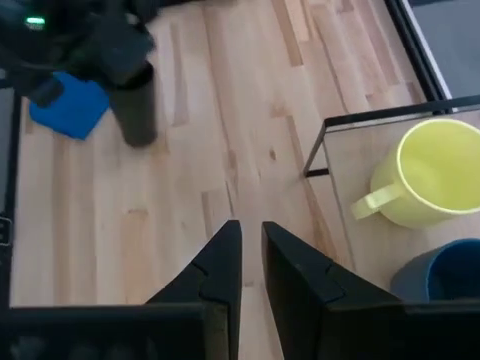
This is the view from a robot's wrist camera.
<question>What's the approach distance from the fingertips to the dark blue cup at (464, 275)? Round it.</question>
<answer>About 14 centimeters, forward only.</answer>
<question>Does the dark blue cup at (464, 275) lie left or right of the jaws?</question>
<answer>My answer: right.</answer>
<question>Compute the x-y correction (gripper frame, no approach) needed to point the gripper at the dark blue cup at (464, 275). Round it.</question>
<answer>You'd move 20 centimeters right and 12 centimeters down.</answer>
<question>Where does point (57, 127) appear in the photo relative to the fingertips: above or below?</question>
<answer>In the photo, point (57, 127) is above the fingertips.</answer>
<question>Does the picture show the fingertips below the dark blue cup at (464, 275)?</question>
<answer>No.</answer>
